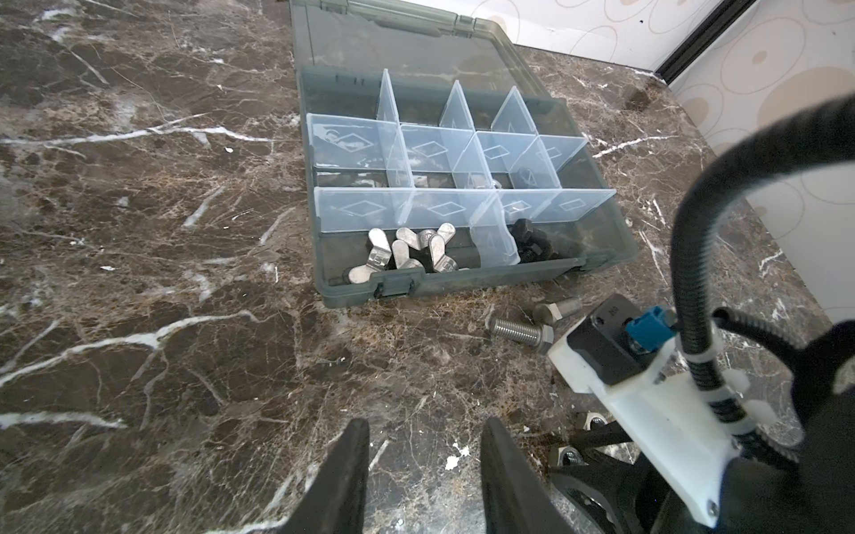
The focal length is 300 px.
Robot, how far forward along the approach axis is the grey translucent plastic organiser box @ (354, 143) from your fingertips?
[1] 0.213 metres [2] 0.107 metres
1
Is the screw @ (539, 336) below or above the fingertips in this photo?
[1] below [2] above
2
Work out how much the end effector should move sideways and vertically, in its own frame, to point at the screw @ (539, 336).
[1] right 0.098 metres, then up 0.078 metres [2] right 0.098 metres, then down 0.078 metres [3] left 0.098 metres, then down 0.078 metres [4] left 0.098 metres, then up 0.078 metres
2
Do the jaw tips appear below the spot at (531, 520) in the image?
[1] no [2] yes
1
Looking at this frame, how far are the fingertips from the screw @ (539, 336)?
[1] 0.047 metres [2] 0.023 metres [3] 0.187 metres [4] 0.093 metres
3
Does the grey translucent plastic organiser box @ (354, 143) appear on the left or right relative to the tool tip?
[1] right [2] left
2
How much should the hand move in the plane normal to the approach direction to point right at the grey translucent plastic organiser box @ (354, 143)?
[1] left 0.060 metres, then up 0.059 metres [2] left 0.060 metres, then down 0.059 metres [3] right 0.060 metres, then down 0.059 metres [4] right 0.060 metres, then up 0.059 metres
1
